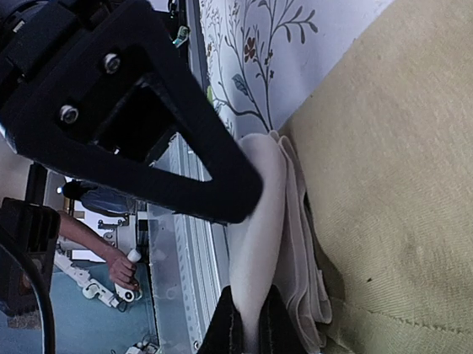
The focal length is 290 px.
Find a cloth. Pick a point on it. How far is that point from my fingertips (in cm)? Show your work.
Where the fingertips would meet: at (251, 296), depth ≈ 9.3 cm
Cloth: at (271, 248), depth ≈ 8.3 cm
Forward = object depth - fingertip depth = 8.3 - 9.3 = -1.0 cm
Right of the fingertips ≈ 0.6 cm
Down from the fingertips ≈ -2.3 cm
Distance = √(forward² + right² + down²) = √((-1.0)² + 0.6² + (-2.3)²) = 2.6 cm
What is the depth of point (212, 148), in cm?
8.8
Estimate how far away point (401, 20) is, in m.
0.065
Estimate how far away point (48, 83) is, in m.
0.072
